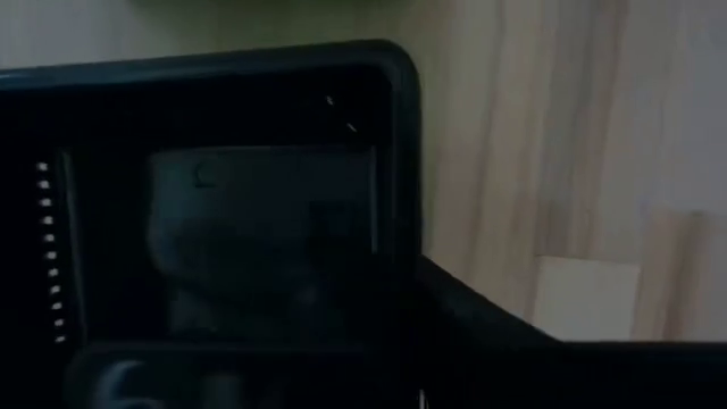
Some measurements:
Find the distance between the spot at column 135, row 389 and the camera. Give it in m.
It's 0.036 metres away.
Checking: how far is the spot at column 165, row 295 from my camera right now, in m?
The depth is 0.182 metres.
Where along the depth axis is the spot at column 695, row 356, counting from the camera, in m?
It's about 0.035 metres away.
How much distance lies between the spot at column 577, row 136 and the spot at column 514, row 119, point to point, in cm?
Somewhere around 2.7 centimetres.
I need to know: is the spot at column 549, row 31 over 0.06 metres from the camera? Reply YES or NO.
YES
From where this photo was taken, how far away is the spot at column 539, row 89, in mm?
Estimated at 153 millimetres.
